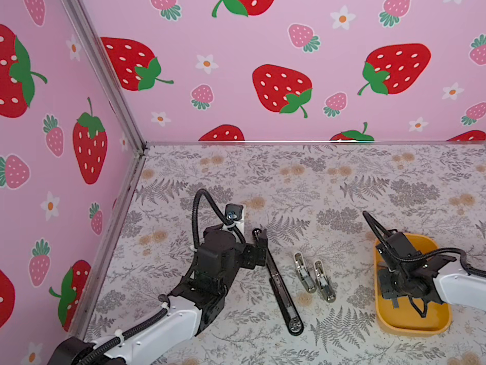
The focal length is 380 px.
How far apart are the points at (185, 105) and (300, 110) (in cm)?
35.7
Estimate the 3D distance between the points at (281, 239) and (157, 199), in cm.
39.1
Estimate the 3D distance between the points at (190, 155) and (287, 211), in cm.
38.6
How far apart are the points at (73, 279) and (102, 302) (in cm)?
10.1
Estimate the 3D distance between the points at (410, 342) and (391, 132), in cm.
66.0
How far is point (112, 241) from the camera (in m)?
1.058
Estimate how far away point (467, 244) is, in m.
1.007
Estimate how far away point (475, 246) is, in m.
1.004
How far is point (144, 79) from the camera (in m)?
1.078
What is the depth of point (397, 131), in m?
1.241
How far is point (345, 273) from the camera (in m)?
0.949
